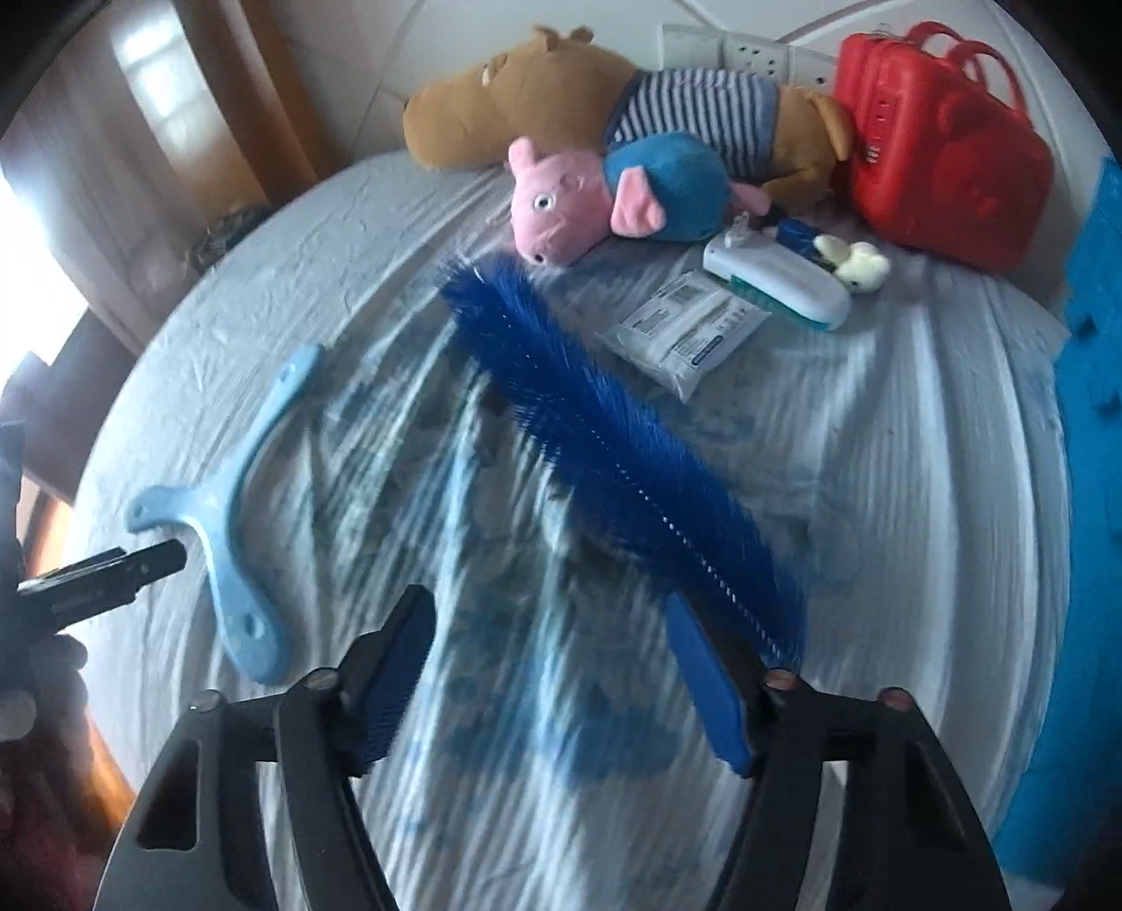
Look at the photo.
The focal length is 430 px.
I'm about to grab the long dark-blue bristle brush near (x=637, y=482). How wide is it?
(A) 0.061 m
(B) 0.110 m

A

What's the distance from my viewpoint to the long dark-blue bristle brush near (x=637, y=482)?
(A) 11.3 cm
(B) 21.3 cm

B

